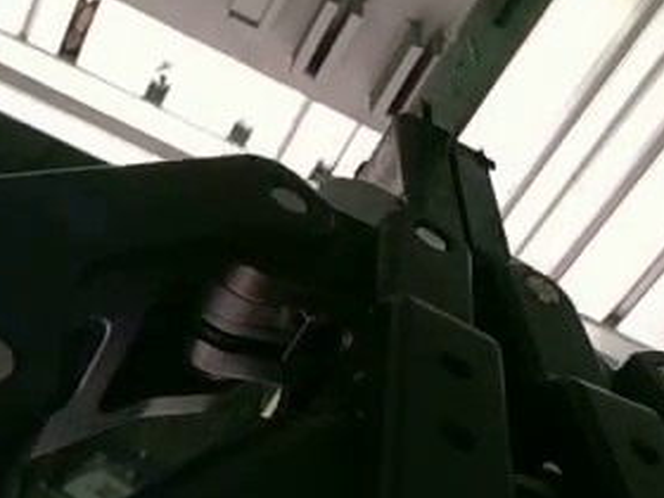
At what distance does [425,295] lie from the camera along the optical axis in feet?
0.368

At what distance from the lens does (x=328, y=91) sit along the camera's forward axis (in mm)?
391

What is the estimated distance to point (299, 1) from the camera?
37.0 centimetres

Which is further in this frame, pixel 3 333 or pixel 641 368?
pixel 641 368

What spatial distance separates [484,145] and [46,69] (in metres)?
0.191

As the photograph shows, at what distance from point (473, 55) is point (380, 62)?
0.716ft

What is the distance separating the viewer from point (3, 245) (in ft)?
0.287

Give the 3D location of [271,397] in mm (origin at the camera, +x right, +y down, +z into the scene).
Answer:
(-7, 18, 117)

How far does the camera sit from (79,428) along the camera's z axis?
0.098 meters

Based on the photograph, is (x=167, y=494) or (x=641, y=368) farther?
(x=641, y=368)

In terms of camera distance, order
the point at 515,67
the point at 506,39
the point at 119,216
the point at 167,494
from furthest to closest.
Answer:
the point at 515,67
the point at 506,39
the point at 119,216
the point at 167,494

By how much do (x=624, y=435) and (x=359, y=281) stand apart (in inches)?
1.54

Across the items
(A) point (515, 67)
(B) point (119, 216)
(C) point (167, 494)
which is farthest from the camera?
(A) point (515, 67)

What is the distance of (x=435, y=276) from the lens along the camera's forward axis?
11.8 centimetres

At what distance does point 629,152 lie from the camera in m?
0.405

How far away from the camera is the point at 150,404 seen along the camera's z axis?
10.7cm

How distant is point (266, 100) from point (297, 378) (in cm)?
30.0

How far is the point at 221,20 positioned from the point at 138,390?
29.1 cm

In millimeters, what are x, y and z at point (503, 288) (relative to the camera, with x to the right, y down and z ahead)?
(24, 5, 129)

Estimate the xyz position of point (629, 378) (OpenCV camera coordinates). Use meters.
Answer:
(0.040, 0.017, 0.124)

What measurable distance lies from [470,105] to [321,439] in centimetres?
9.7

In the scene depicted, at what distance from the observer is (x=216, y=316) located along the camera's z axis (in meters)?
0.113

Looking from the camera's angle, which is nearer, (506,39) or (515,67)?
(506,39)
